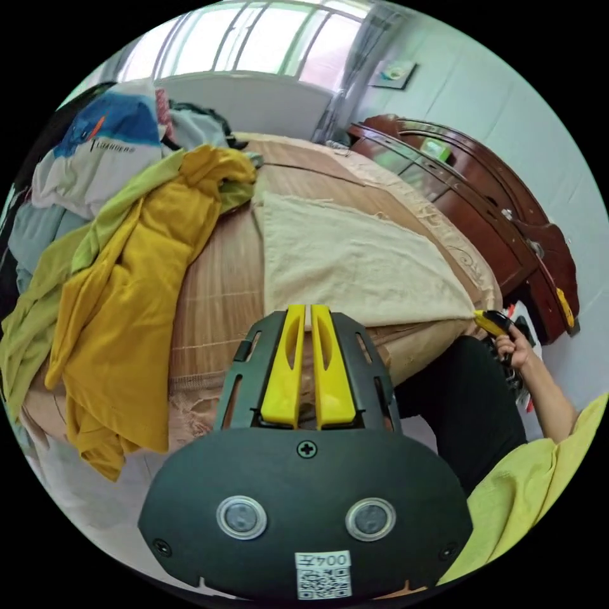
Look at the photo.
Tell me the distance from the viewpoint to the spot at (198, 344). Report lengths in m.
0.265 m
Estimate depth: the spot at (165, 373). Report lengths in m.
0.197 m
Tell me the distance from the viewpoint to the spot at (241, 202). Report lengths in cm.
48.9 cm
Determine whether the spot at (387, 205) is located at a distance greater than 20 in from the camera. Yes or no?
yes
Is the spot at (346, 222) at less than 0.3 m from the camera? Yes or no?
no
